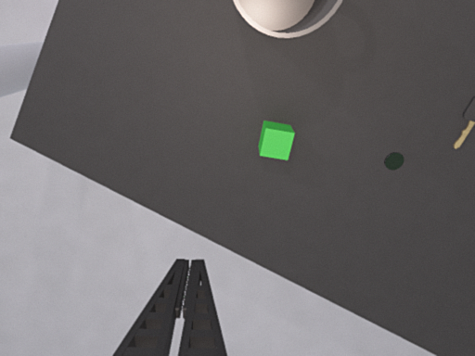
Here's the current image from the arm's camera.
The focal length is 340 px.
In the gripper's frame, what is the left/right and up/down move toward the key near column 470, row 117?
Go 26.1 cm to the right and 0.1 cm up.
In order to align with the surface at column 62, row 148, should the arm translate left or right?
I'm going with left.
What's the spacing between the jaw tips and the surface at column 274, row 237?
27.8 cm from the fingertips.
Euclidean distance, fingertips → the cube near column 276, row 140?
Distance is 20.8 cm.
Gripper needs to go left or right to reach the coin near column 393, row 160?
From what I can see, right.
